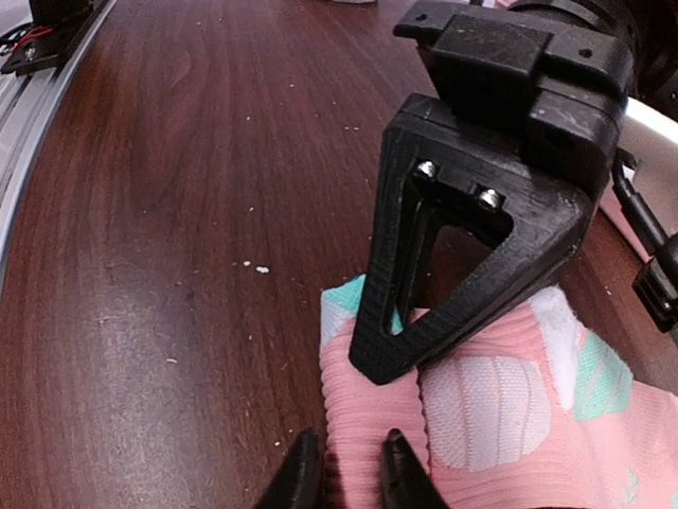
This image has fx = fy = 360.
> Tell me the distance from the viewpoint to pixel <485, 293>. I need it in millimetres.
Looks like 87mm.
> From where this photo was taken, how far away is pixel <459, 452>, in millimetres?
I'd say 100mm.
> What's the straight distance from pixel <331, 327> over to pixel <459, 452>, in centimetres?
roughly 6.0cm
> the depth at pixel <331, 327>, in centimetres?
About 11.8cm.
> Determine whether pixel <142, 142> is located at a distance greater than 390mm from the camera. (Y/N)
N
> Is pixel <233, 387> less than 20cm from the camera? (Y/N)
Y
